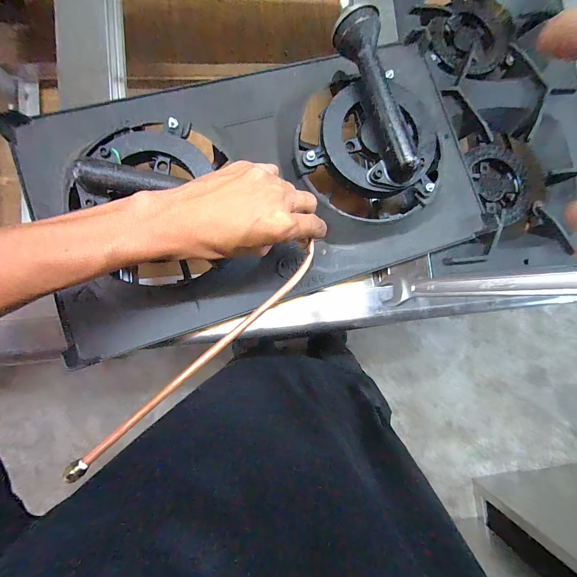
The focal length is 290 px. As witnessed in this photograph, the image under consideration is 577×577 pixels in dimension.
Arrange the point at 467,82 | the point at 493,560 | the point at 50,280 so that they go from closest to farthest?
the point at 50,280 < the point at 467,82 < the point at 493,560

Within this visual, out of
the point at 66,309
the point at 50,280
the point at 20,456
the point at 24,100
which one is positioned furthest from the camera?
the point at 24,100

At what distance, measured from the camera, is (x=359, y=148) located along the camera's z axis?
0.334m

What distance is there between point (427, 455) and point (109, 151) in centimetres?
165.4

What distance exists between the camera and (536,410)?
139.0 centimetres

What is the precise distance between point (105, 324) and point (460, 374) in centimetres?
155.0

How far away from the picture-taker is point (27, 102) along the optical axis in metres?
0.593

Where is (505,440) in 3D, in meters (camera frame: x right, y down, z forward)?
(1.026, 0.716, 1.432)

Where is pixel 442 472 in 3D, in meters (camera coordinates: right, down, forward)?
(0.710, 0.847, 1.400)

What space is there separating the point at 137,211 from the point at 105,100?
252 mm

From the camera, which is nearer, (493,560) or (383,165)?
(383,165)

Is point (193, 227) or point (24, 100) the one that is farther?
point (24, 100)

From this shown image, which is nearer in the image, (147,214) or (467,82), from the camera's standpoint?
(147,214)

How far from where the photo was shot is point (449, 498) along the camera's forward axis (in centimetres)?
137.4

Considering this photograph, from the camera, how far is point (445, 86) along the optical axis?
407 mm

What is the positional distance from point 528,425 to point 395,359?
67.1cm

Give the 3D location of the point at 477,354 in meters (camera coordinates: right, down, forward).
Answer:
(0.886, 0.308, 1.405)

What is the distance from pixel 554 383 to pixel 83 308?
76.00 inches

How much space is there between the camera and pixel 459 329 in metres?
1.407

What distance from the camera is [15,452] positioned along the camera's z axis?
0.359 metres

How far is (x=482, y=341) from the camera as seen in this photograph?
1.397 metres

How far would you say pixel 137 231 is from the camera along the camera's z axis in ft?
0.681

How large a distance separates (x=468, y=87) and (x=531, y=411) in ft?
5.107
